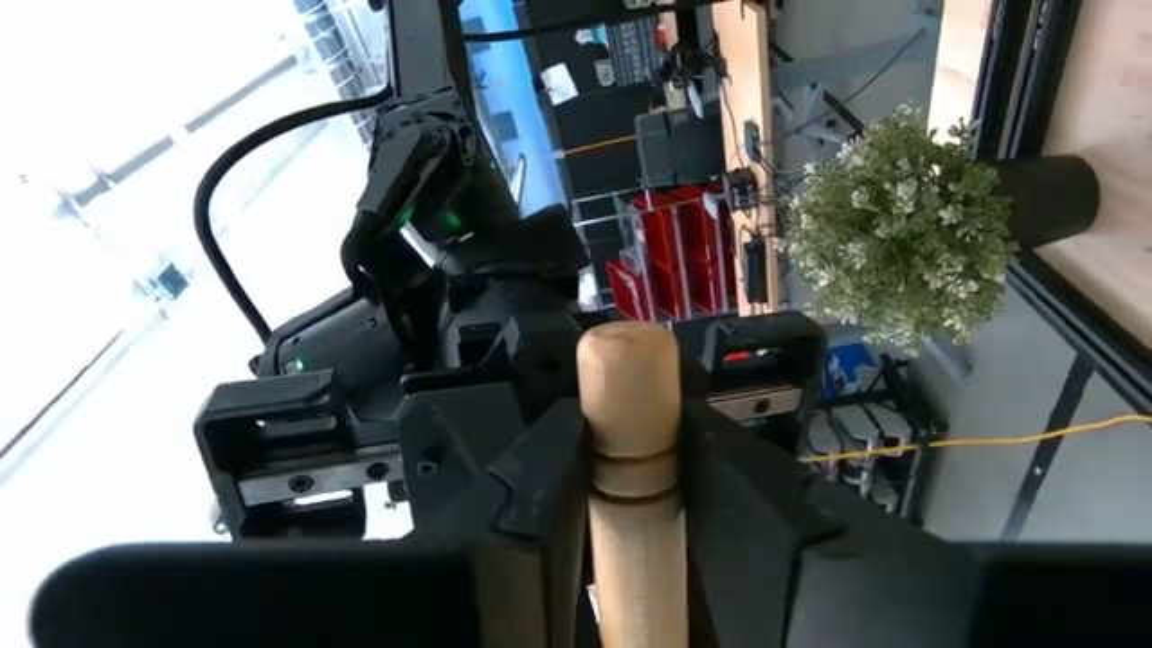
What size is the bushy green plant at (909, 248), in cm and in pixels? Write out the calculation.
True span ≈ 17.2 cm
Edges: (850, 143), (961, 341)
Apparent span = √((961 - 850)² + (341 - 143)²) = 227 px
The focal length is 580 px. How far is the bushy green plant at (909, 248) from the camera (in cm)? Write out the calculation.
Distance from the camera = focal length · true span / apparent span = 580 · 17.2 / 227 = 43.9 cm
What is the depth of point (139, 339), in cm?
242.4
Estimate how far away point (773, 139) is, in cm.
183.0
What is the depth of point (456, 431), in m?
0.141
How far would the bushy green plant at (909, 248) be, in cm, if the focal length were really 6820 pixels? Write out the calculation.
Distance from the camera = focal length · true span / apparent span = 6820 · 17.2 / 227 = 516.8 cm
